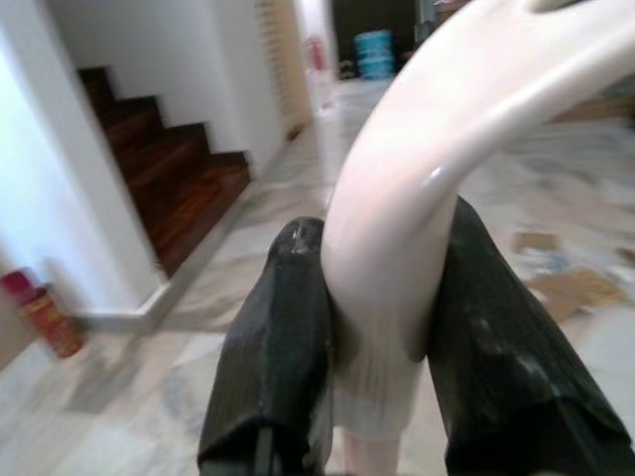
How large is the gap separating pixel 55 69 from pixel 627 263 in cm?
161.0

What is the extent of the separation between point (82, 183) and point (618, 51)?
1.143m

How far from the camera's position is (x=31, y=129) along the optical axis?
92.9 centimetres

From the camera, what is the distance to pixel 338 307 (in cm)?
6.7

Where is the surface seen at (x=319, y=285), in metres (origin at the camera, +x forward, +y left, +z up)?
(0.065, 0.000, -0.009)

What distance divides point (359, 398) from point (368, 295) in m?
0.034

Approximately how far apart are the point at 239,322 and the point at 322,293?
0.046 feet

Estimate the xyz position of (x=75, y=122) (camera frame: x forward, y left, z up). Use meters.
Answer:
(0.990, 0.599, 0.270)

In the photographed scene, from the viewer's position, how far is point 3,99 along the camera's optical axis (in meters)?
0.907

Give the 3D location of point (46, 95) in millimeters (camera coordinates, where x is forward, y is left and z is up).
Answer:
(925, 629, 314)

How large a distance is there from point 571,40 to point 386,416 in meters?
0.083

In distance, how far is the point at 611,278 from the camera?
1.067 metres

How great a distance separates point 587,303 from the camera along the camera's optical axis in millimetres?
1015

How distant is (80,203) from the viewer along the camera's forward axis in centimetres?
100.9

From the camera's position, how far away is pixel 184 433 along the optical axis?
0.923 metres

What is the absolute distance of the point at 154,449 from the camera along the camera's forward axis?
0.901 meters

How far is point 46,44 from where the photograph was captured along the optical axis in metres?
0.930
